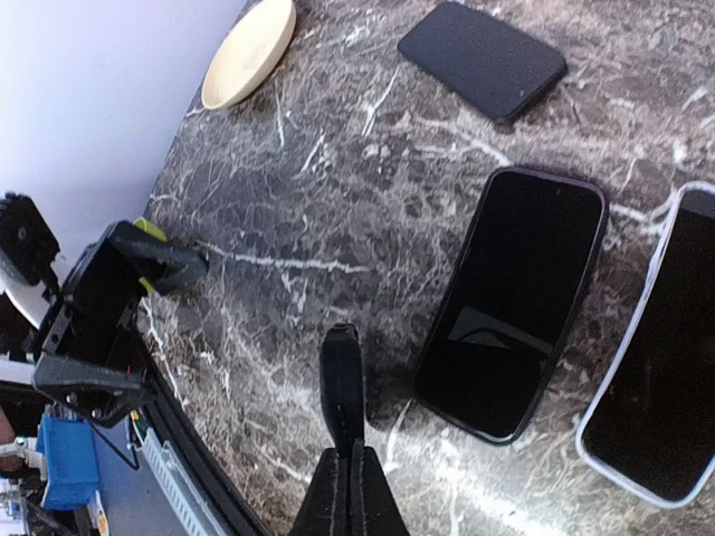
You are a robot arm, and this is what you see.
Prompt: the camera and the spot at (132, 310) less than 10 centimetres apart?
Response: No.

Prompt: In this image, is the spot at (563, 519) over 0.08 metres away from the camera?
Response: Yes.

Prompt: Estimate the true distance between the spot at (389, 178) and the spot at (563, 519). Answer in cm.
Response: About 25.3 centimetres.

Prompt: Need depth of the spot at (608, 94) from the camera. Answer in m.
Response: About 0.182 metres.

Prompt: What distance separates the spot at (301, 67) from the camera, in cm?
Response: About 40.0 centimetres.

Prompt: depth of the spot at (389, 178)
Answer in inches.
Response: About 11.0 inches.

